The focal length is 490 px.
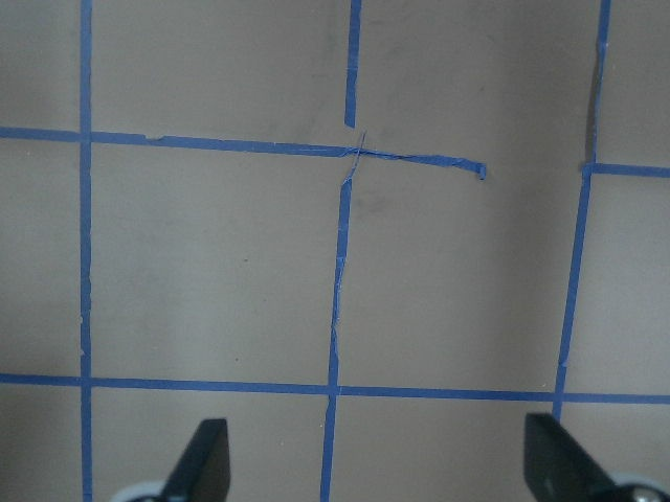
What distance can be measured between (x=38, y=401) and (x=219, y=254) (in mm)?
232

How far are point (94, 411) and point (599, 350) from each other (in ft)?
1.690

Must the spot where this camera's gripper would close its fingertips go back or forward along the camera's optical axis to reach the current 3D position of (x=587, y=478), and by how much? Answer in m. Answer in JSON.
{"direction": "back", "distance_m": 0.050}

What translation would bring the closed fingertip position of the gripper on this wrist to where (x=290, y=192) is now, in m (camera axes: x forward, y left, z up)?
(0.301, 0.056, 0.115)

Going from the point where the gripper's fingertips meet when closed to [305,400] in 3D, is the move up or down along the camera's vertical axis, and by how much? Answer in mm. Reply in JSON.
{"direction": "down", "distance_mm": 91}

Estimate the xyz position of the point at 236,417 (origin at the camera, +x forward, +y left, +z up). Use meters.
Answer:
(0.490, 0.101, -0.167)

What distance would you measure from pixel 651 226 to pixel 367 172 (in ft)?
0.954

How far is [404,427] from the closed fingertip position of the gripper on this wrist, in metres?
0.367

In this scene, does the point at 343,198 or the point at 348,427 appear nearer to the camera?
the point at 343,198

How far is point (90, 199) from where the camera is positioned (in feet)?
1.485

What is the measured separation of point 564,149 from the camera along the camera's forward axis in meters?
0.469

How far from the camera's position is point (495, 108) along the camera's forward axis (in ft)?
1.510

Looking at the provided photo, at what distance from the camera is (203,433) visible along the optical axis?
135 mm

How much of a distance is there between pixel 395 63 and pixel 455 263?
0.652 feet

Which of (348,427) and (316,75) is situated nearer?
(316,75)

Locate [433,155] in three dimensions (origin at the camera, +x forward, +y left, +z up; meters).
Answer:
(0.463, -0.093, 0.093)

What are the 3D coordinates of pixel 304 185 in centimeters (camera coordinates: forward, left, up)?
(46.1, 3.1, 6.4)

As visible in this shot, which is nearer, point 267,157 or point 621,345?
point 267,157

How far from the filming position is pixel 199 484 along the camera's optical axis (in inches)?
4.55

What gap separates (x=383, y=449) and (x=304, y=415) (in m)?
0.091

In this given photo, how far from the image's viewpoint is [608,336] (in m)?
0.499

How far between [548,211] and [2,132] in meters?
0.518

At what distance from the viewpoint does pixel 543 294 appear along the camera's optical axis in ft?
1.604

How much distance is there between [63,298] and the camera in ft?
1.523

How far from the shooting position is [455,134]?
0.462m
